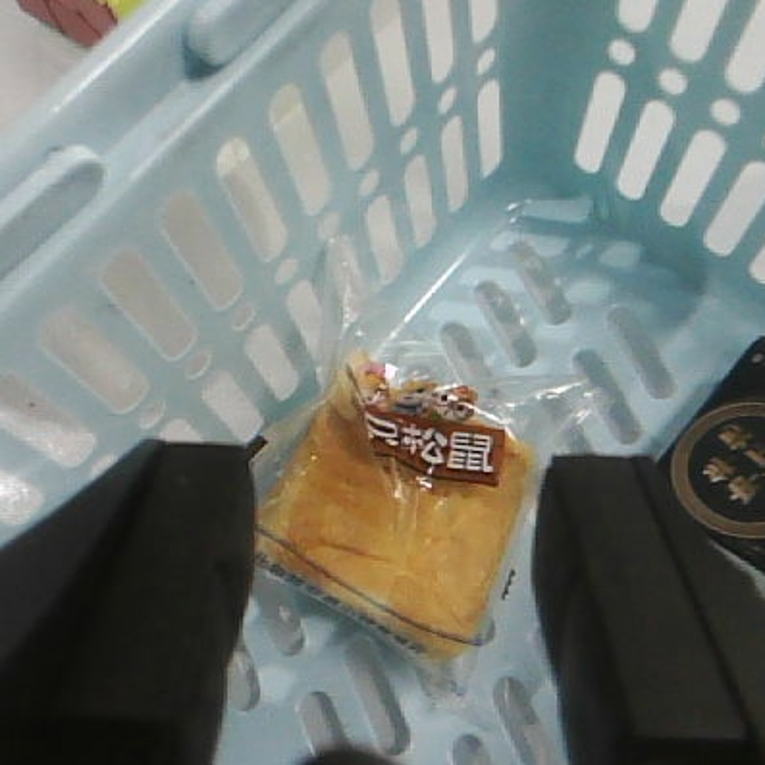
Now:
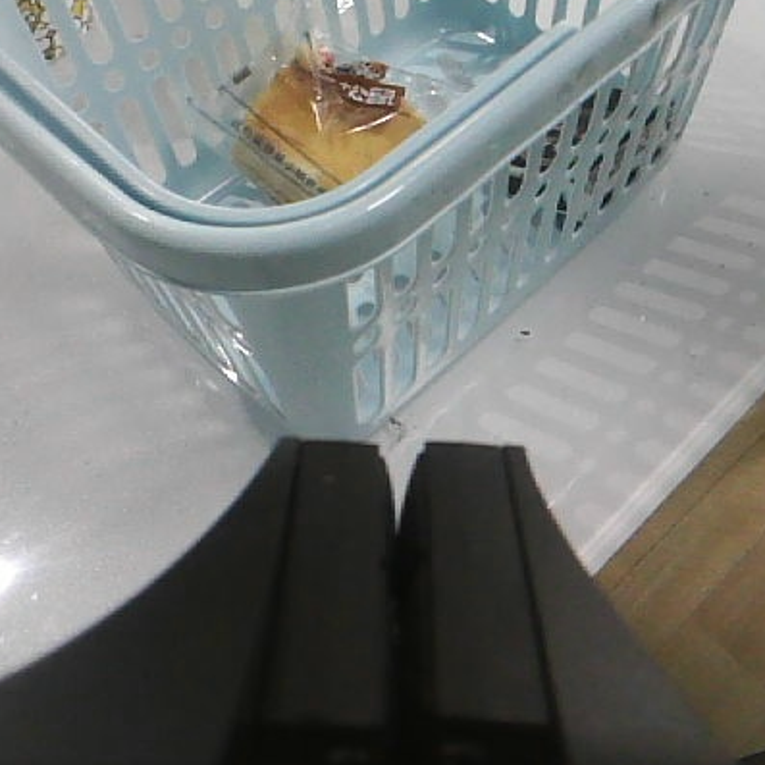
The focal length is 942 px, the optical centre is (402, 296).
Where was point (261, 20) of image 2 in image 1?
[268, 328]
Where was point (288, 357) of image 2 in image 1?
out of view
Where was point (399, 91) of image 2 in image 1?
[498, 436]
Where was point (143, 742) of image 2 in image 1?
on the gripper
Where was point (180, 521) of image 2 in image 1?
out of view
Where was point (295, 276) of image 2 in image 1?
out of view
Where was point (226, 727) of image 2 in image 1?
on the gripper
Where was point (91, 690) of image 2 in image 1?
on the gripper
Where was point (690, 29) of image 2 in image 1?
out of view
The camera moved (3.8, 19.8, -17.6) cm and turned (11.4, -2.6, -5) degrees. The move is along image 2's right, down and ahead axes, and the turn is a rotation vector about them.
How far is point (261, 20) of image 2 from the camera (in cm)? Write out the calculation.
Same point in image 1: (268, 328)
Lens distortion: small
With the camera's turn undone = (268, 328) rotated by (-11.4, 2.6, 5) degrees = (298, 508)
Parallax in y = 508 - 20 = 488 px
Pixels from centre = 508 - 296 = 212 px
Depth = (focal length × move down - pixels from centre × move ahead) / parallax = (942 × 19.8 - 212 × (-17.6)) / 488 = (18651.6 - (-3731.2)) / 488 = 22382.8 / 488 = 45.9 cm
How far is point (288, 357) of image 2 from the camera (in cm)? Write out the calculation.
Same point in image 1: out of view, so can't triangulate
Estimated depth ≈ 32.5 cm
